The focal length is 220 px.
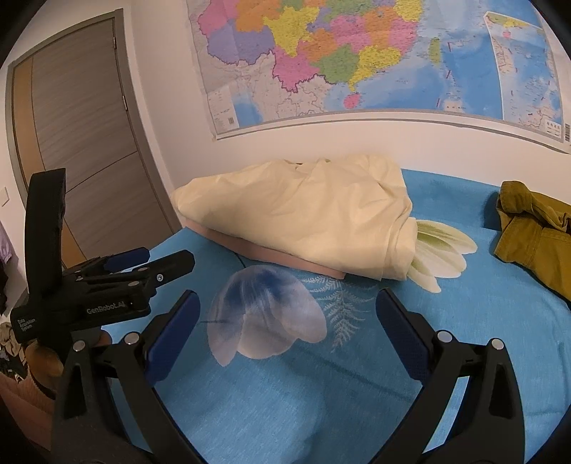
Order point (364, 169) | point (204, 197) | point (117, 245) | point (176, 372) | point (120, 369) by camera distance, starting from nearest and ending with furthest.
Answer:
point (120, 369) → point (176, 372) → point (364, 169) → point (204, 197) → point (117, 245)

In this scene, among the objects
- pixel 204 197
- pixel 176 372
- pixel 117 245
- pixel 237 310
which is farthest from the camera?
pixel 117 245

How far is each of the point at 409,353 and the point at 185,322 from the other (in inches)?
3.83

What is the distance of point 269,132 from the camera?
0.51 metres

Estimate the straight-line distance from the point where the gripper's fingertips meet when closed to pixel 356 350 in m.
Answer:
0.09

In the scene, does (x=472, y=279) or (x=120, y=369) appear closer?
(x=120, y=369)

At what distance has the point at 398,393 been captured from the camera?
11.5cm

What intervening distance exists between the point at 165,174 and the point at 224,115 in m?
0.83

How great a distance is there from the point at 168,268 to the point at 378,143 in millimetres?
377

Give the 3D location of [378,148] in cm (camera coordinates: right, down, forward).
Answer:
(16.4, -15.8, 35.5)

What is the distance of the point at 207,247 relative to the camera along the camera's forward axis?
0.36 meters

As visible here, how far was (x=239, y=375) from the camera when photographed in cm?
16.1

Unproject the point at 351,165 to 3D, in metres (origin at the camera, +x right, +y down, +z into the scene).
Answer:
(0.095, -0.105, 0.310)

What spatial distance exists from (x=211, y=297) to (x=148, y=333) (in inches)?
7.76

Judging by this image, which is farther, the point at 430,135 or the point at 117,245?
the point at 117,245

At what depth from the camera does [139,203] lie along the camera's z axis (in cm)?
111.3

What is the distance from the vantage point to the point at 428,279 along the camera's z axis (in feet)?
0.64

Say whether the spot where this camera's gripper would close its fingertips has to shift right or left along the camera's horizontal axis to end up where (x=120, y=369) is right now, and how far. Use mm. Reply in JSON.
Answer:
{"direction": "left", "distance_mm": 55}

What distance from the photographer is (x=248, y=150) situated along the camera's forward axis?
59.9cm

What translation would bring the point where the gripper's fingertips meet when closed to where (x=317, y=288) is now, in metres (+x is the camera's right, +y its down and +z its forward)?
(0.030, 0.020, 0.100)

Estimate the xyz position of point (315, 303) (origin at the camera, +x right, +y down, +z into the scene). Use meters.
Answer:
(0.027, 0.068, 0.214)

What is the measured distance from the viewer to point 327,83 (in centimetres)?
34.0

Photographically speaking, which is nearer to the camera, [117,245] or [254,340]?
[254,340]

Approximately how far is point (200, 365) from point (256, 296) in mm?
101

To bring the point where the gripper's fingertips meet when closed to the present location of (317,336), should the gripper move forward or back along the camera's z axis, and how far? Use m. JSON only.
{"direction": "forward", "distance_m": 0.052}

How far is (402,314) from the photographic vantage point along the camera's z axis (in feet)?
0.27
